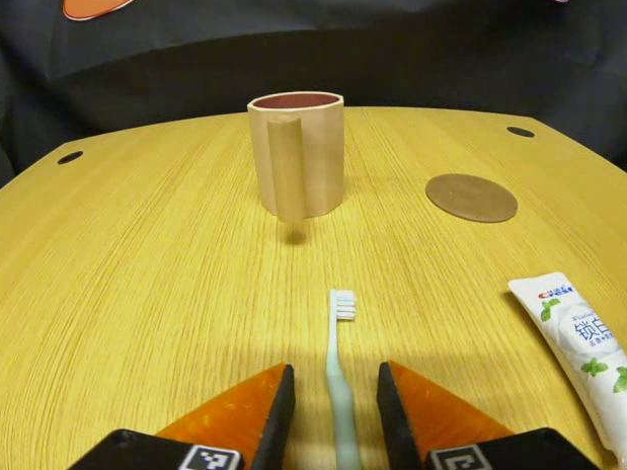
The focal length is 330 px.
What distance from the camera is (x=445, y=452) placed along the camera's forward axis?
0.209 ft

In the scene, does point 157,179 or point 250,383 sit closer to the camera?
point 250,383

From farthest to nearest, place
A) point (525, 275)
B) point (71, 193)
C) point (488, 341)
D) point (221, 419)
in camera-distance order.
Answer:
1. point (71, 193)
2. point (525, 275)
3. point (488, 341)
4. point (221, 419)

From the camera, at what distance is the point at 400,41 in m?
0.470

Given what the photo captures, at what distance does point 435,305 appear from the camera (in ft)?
0.593

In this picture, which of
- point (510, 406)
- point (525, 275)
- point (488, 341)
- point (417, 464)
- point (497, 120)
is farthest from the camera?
point (497, 120)

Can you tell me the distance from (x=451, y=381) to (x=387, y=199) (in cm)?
19.0

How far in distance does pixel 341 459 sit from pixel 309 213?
20.1 centimetres

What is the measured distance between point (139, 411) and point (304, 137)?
0.712 ft

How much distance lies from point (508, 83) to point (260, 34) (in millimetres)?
501

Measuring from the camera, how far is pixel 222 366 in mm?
154

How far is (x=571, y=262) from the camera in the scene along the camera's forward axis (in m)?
0.198

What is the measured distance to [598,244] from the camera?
0.212 metres

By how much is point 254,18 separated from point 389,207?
0.471m

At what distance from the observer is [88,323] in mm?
171

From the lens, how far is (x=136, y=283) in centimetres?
20.4

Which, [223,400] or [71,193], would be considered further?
[71,193]

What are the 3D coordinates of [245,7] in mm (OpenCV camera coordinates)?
(-130, -453, 427)

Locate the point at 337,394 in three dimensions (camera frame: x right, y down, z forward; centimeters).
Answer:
(1.0, 8.5, 13.5)

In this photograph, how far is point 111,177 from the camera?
36.9 centimetres

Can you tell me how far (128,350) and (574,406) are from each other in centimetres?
25.8

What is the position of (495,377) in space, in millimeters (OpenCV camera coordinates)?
(95, 86, 136)

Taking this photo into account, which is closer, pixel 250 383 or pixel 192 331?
pixel 250 383
